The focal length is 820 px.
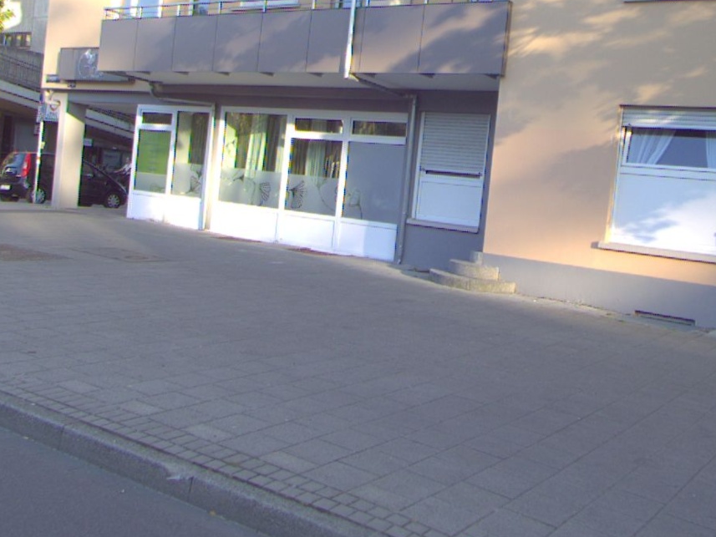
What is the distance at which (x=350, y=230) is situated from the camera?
15.5 m

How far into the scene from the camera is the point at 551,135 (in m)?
11.2

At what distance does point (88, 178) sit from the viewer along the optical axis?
26025 mm

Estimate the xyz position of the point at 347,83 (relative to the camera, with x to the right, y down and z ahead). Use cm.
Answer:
(-18, -321, 1475)

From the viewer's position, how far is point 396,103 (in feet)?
48.6

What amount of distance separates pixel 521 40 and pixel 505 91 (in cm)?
73

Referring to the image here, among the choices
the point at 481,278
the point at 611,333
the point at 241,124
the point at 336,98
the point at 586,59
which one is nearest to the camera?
the point at 611,333

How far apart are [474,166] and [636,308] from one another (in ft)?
13.8

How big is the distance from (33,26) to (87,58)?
37456 mm

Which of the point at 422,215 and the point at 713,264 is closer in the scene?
the point at 713,264

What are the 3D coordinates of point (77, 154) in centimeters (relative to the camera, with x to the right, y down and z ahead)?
(-708, -281, 2144)

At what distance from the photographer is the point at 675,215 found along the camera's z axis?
33.9ft

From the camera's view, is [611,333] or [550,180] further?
[550,180]

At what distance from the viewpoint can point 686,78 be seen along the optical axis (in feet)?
32.9

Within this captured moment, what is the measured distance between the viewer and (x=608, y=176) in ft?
35.2

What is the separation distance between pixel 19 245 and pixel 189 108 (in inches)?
264

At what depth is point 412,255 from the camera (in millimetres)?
14385

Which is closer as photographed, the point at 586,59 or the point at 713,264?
the point at 713,264

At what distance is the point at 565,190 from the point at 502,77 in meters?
1.87

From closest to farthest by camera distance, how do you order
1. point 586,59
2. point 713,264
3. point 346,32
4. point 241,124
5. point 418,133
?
point 713,264, point 586,59, point 346,32, point 418,133, point 241,124

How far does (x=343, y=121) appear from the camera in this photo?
612 inches

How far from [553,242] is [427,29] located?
145 inches

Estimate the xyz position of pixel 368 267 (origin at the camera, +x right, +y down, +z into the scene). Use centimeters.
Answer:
(19, -2, 1341)
